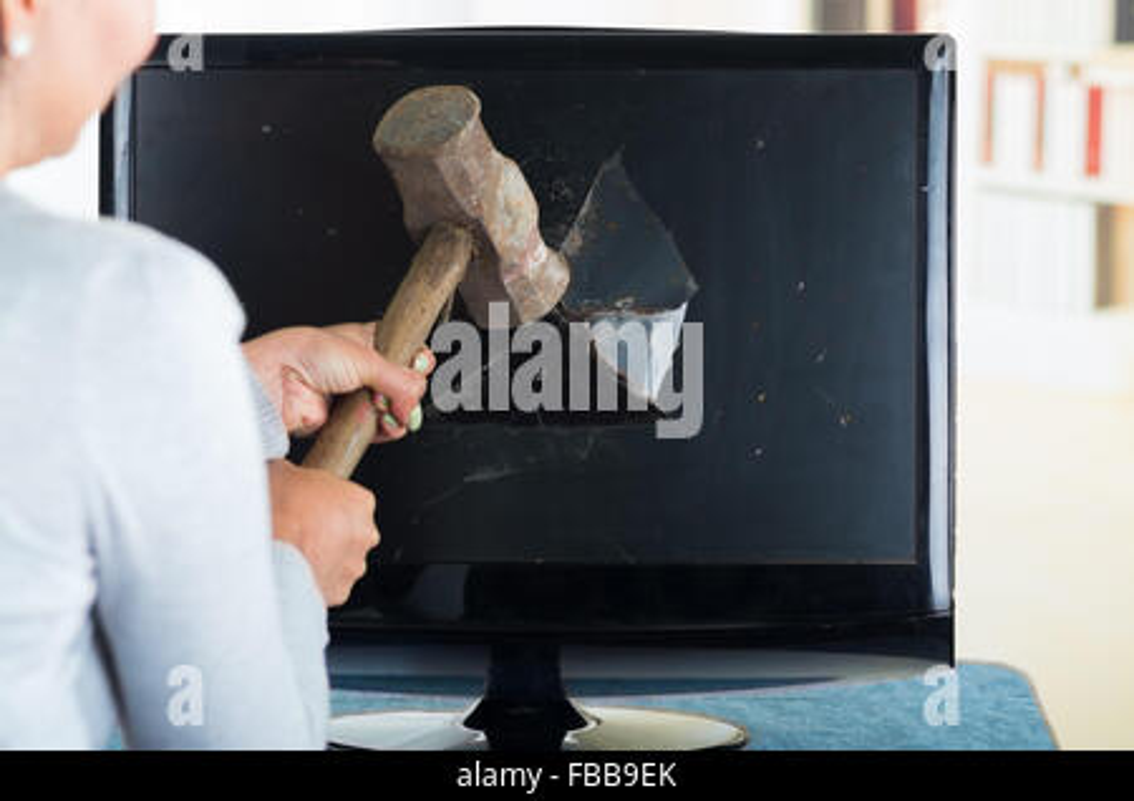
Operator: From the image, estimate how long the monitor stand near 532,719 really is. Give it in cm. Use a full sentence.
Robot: The actual length of the monitor stand near 532,719 is close to 27 centimetres.
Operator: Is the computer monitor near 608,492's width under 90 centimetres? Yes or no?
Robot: yes
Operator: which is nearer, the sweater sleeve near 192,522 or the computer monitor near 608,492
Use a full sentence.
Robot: Between the sweater sleeve near 192,522 and the computer monitor near 608,492, the one more in the foreground is the sweater sleeve.
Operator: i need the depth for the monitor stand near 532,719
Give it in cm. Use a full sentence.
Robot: The picture puts the monitor stand near 532,719 at a depth of 196 centimetres.
